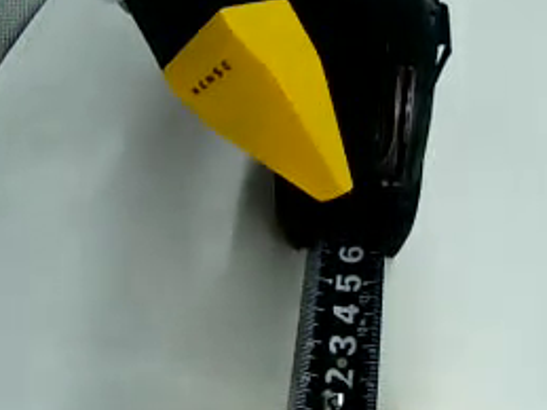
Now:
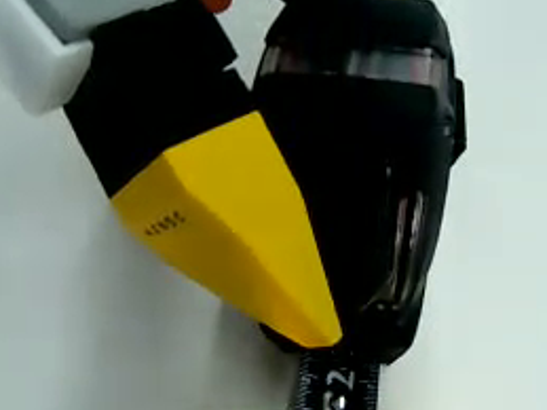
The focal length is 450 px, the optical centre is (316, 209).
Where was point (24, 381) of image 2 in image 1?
[49, 315]
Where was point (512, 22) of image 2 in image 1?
out of view
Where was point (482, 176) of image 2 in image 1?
[479, 115]
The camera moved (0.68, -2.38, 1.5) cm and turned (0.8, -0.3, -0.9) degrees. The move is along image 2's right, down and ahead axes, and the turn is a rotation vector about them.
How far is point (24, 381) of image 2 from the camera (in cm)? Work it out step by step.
Match in image 1: (49, 315)
Lens distortion: too large to triangulate
Depth ≈ 13.7 cm
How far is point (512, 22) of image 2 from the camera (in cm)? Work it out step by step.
Match in image 1: out of view, so can't triangulate
Depth ≈ 21.4 cm
